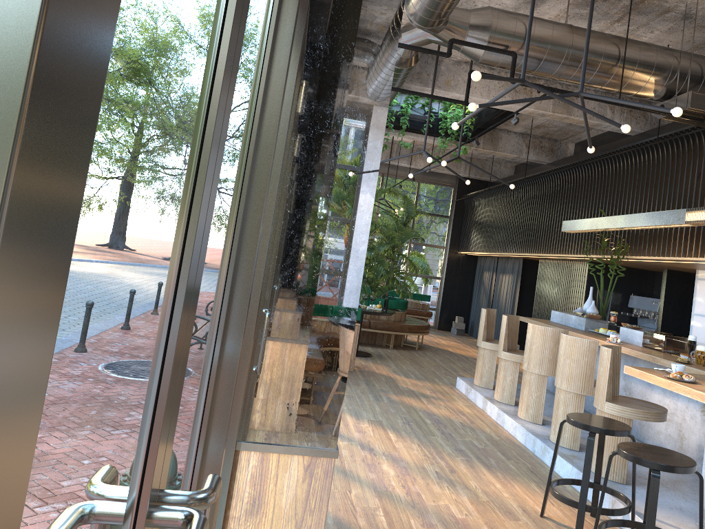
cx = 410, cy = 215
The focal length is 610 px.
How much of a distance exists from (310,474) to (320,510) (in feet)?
0.47

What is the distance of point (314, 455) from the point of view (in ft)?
7.74

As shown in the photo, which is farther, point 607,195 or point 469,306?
point 469,306

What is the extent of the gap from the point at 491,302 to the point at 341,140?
1217 centimetres

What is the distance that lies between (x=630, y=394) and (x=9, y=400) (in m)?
6.84

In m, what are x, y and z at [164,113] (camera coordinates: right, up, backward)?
(-0.25, 0.10, -0.61)

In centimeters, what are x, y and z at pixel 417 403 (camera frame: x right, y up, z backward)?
(8, -213, -691)

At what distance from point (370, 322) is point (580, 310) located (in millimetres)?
4218

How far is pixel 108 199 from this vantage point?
1.56 ft

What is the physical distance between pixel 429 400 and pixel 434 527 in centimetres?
351

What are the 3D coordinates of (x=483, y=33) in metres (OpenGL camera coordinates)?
(0.66, 1.66, -5.58)

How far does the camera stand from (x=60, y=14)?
0.20 m

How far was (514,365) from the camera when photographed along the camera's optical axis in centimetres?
691

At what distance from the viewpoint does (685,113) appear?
5845 millimetres

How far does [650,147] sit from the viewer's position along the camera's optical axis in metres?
7.72

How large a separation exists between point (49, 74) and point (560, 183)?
34.5ft

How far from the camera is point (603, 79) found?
589 cm

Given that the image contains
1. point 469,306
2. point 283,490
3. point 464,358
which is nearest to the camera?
point 283,490

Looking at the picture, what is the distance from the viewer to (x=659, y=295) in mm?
10026

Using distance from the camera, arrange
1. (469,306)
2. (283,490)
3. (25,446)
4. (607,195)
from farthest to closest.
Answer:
(469,306), (607,195), (283,490), (25,446)

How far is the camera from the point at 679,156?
723cm

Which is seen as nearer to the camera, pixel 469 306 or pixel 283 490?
pixel 283 490
